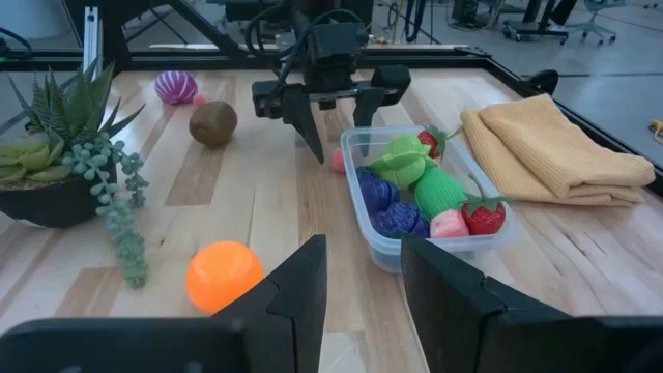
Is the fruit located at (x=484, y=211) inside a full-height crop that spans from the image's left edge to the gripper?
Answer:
no
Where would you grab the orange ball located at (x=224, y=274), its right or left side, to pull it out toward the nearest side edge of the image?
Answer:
left
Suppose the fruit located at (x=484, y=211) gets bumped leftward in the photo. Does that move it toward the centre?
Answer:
yes
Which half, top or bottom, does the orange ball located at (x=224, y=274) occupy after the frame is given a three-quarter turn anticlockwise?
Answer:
top
